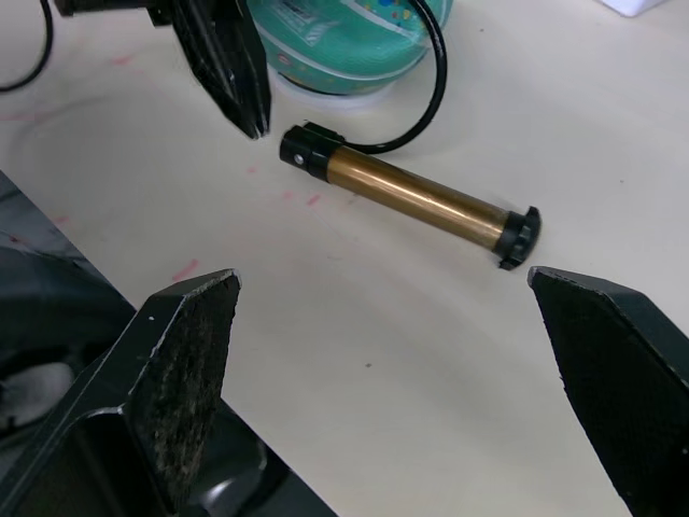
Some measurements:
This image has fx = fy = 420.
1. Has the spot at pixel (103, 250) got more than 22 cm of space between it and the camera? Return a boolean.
True
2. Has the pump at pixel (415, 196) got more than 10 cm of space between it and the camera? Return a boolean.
True
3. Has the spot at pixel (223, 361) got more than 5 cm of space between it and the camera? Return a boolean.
True
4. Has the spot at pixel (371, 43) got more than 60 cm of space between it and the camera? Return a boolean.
False
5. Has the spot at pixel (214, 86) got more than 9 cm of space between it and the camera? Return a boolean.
True
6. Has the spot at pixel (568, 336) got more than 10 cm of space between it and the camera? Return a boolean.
False
